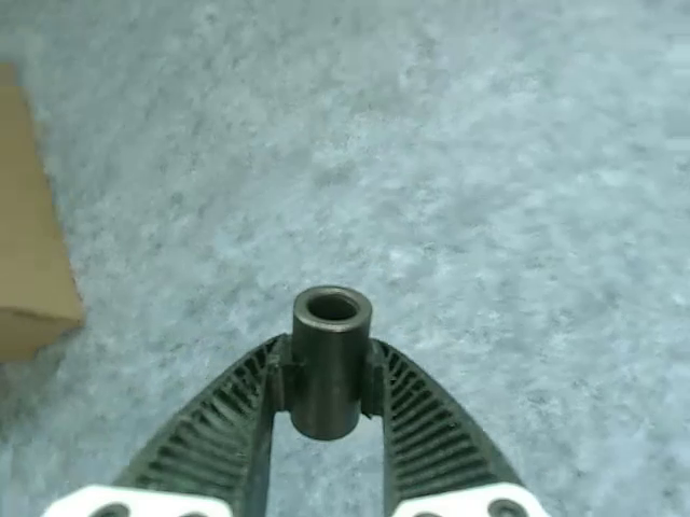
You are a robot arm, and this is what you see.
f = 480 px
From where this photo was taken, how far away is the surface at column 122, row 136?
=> approx. 215 mm
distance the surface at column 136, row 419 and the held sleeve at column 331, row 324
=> approx. 115 mm
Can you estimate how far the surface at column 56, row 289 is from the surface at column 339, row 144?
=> approx. 123 mm
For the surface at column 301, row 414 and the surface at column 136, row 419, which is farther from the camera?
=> the surface at column 136, row 419
